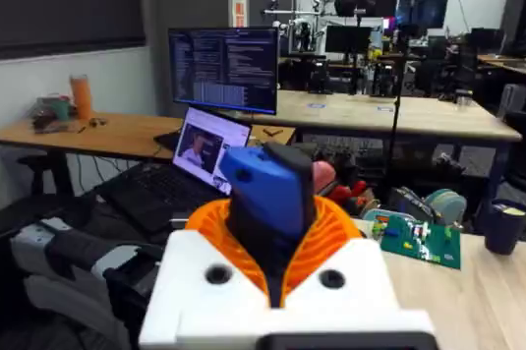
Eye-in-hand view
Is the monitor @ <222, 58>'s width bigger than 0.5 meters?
no

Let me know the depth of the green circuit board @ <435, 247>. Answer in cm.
roughly 77.8 centimeters

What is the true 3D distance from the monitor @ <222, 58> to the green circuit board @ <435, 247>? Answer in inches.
roughly 47.0 inches

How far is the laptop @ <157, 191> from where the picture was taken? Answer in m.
roughly 1.019 meters

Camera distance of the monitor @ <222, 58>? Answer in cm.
roughly 159.2 centimeters

